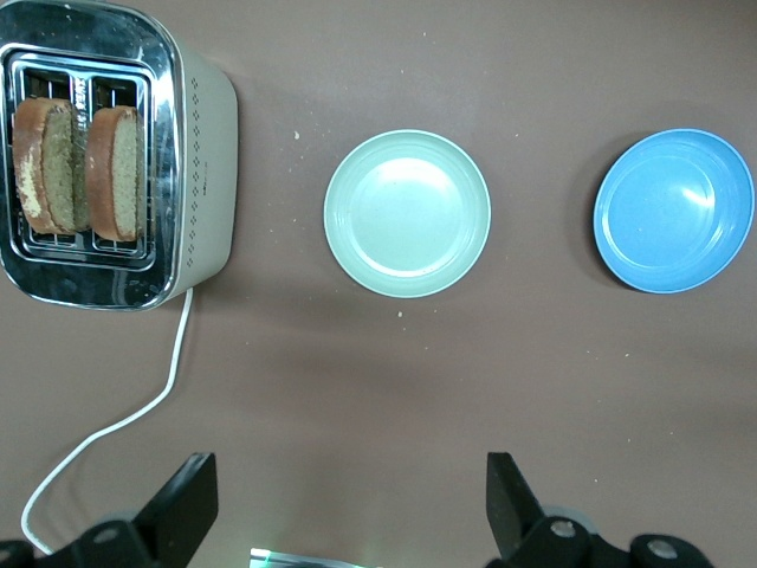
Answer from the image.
From which side should air be blown at the toaster to move it toward the photo's middle, left or right?
Left

When listing objects in order starting from the image's right edge, does the toaster come after or before the gripper?
After

